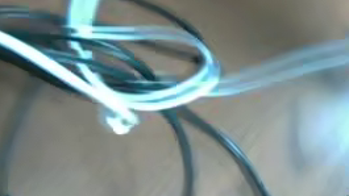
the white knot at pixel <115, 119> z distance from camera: 0.266 m
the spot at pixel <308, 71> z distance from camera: 0.378 m
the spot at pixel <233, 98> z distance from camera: 0.322 m
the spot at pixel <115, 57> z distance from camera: 0.279 m
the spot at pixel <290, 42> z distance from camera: 0.378 m
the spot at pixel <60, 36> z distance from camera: 0.263 m
